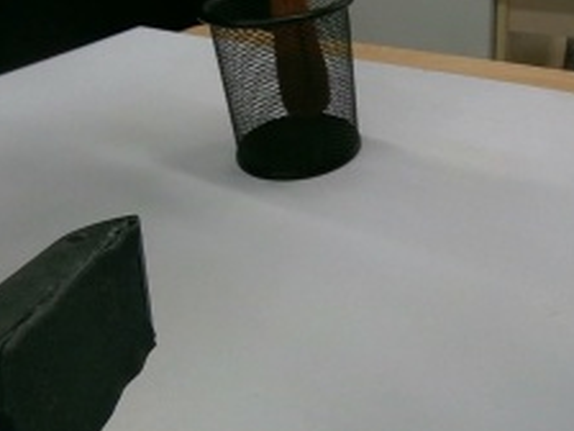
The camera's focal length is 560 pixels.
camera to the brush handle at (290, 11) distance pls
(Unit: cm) About 31.6 cm
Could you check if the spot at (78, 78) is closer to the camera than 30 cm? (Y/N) N
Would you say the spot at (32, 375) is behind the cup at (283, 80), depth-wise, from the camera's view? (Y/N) N
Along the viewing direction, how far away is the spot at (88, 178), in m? About 0.386 m
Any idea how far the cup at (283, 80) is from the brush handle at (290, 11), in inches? About 1.7 in
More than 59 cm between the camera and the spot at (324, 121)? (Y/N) N
